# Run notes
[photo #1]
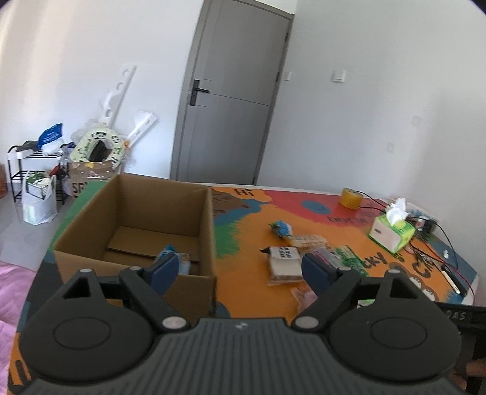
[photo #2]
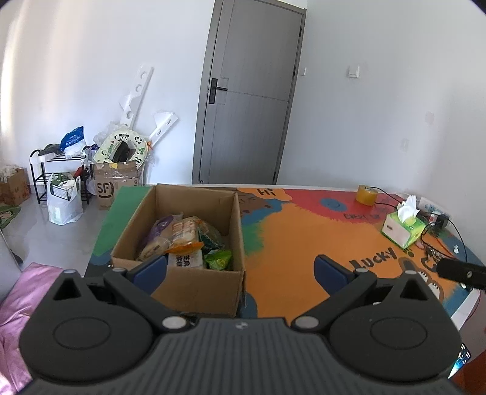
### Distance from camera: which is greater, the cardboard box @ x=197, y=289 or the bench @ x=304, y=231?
bench

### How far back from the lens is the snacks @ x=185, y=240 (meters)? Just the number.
0.28

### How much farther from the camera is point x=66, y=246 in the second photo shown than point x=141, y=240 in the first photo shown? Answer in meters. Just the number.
0.90

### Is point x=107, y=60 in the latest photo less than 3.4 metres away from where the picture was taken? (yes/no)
yes

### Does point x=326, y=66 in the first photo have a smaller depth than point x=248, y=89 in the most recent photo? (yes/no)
yes

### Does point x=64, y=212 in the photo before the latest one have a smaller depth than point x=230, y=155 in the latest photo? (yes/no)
yes

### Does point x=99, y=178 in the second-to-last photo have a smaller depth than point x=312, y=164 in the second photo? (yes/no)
yes

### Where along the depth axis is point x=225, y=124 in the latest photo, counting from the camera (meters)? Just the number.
1.98

